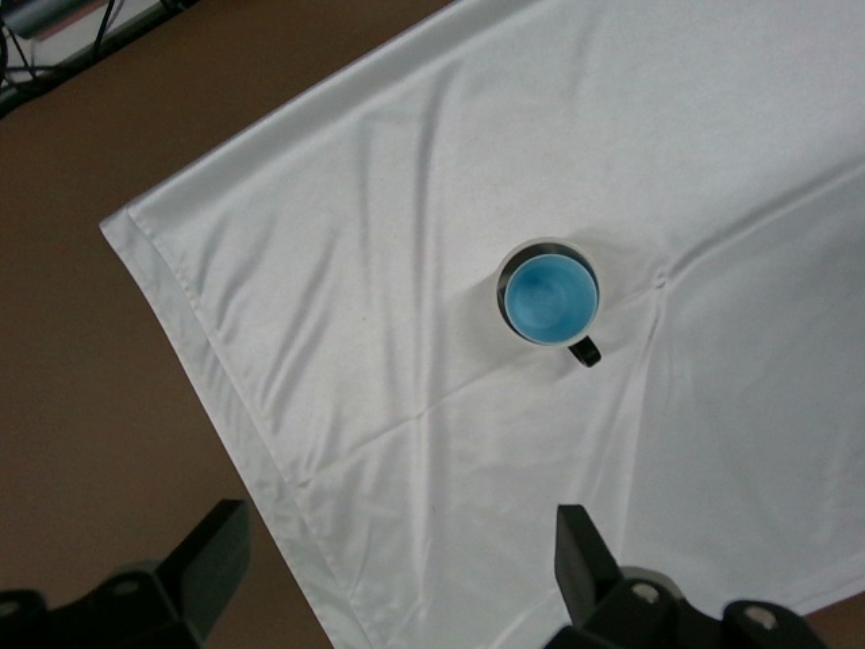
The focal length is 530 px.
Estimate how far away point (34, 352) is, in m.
0.579
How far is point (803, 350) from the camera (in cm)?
50.6
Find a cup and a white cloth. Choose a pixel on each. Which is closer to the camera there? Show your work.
Cup: at (548, 294), depth: about 44.1 cm
White cloth: at (314, 264), depth: about 54.4 cm
Comparison: 44.1 < 54.4
Closer to the camera: cup
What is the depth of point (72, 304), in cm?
57.1
